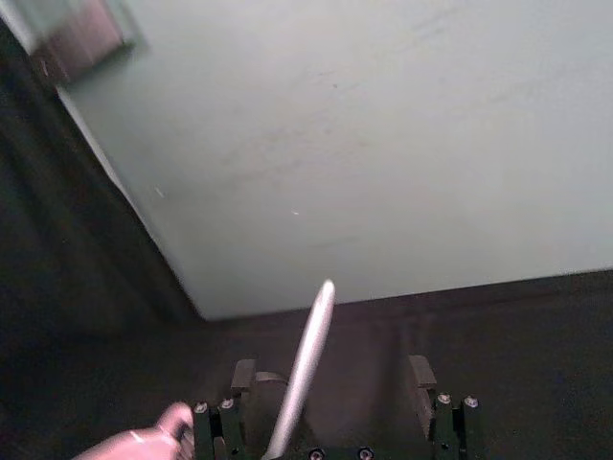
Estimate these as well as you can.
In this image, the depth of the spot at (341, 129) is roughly 70.0cm.
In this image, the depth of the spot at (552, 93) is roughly 57.1cm.
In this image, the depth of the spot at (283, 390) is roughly 40.8cm.
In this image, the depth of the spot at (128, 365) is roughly 57.6cm.
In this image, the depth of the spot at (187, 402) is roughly 45.2cm.
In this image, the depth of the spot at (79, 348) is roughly 72.0cm.
